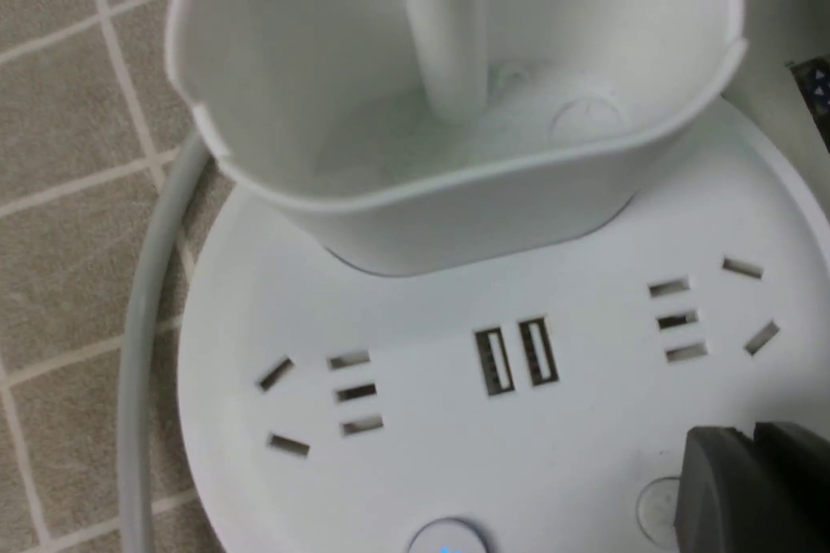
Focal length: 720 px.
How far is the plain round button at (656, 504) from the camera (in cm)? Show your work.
True size ~ 1.1 cm
Endpoints: (655, 544), (658, 478)
Size in pixels = sqrt((658 - 655)**2 + (544 - 478)**2) = 66 px
Distance from the camera = focal length * true size / size in pixels = 720 * 1.1 / 66 = 12.0 cm
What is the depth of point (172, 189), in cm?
16.7
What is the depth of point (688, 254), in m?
0.135
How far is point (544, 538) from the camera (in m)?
0.128
